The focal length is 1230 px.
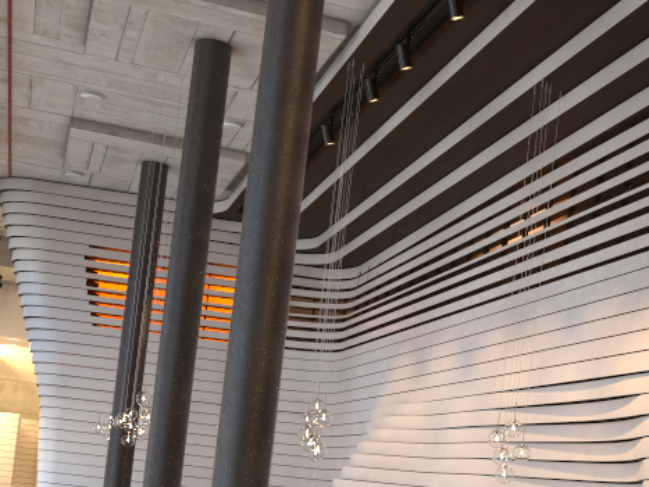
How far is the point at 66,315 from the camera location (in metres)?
20.8

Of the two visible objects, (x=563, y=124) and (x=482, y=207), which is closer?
(x=563, y=124)

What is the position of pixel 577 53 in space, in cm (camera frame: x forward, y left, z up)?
(1085, -218, 162)

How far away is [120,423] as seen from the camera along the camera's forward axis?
44.9 ft

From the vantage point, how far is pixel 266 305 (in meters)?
8.20

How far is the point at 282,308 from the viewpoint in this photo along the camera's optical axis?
827 cm

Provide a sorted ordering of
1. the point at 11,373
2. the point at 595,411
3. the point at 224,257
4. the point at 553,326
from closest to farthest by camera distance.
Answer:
1. the point at 595,411
2. the point at 553,326
3. the point at 224,257
4. the point at 11,373

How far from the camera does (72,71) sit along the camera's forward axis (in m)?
15.2

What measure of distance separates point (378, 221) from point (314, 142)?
2.14 meters

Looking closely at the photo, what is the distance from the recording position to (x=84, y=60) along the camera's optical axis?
14744mm

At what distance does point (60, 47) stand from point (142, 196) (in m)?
3.95

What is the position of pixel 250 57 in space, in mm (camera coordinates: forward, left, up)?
(13434, 739, 1888)

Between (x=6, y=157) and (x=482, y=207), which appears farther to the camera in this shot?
(x=6, y=157)

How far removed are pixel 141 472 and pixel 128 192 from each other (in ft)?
15.1

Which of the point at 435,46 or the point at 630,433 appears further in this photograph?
the point at 435,46

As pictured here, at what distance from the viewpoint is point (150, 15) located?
12.7 metres

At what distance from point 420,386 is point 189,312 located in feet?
13.9

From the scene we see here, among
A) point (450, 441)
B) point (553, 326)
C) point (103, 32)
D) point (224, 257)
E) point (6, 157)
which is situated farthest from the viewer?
point (224, 257)

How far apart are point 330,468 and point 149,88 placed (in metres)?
7.08

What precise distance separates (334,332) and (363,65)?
8.73 meters

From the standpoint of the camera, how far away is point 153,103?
16.0 meters

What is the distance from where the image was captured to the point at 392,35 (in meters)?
12.1

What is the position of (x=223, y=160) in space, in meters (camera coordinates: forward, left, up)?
(17.61, 1.38, 1.11)
